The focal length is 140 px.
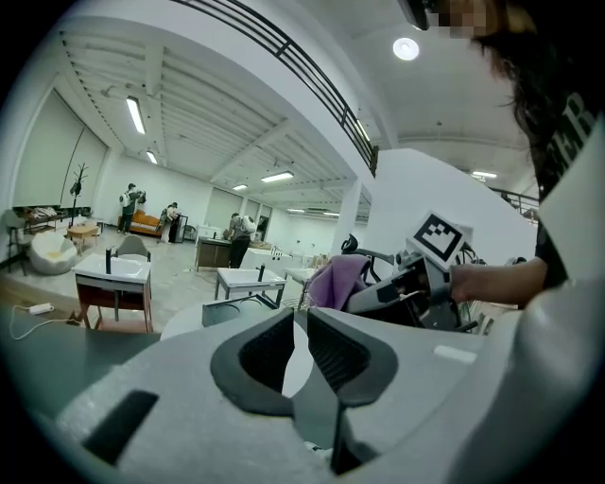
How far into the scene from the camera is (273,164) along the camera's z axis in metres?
3.211

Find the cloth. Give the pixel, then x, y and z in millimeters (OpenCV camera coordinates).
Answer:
[333, 281], at (42, 59, 193)

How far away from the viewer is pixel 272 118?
5.734 ft

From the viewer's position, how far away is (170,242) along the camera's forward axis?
3.896 meters

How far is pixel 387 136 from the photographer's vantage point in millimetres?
3734

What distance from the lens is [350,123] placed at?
2.338 m

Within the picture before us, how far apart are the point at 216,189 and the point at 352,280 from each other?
5864 millimetres

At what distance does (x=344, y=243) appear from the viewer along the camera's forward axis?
1.536 metres

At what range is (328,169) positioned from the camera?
2965 millimetres

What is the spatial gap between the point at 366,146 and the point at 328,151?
71.64 inches

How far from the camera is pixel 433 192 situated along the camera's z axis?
2.288 m

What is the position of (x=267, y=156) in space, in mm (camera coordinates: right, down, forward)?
(-815, -1862, 2896)

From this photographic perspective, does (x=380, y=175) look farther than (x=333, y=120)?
Yes

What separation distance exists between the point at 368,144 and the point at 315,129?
2.331 m

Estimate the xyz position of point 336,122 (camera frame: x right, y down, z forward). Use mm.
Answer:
(477, -1702, 1709)

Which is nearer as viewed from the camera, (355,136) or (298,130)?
(298,130)

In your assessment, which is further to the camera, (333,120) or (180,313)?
(333,120)

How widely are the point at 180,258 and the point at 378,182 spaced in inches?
211.15

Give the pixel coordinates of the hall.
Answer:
(131, 202)
